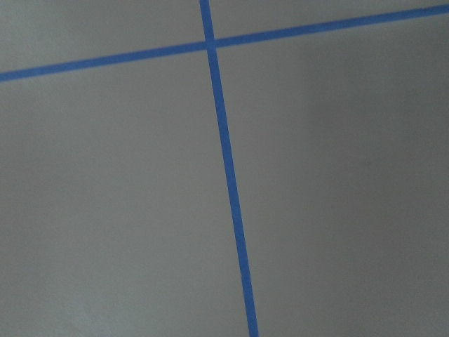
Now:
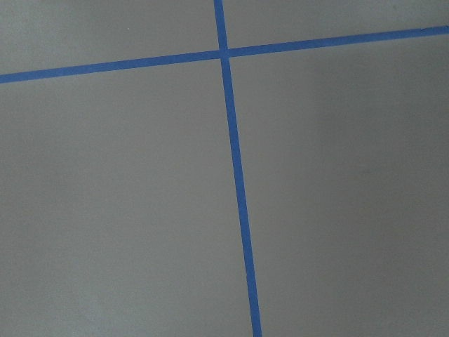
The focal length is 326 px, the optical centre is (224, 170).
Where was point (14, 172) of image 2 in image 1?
out of view
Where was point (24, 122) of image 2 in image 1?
out of view
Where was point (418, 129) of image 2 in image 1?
[419, 117]
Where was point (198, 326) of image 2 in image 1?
[192, 329]
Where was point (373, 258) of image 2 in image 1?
[374, 255]
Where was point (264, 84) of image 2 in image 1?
[254, 75]
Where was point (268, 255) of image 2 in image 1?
[263, 254]
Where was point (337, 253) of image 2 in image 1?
[335, 250]
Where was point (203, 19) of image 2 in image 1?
[188, 7]
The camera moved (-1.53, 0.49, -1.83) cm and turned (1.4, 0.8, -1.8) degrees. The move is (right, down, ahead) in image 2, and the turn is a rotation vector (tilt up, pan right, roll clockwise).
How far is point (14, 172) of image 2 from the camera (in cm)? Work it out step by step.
Same point in image 1: out of view, so can't triangulate
Depth ≈ 37.0 cm
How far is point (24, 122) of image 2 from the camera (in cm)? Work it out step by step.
Same point in image 1: out of view, so can't triangulate
Depth ≈ 37.1 cm
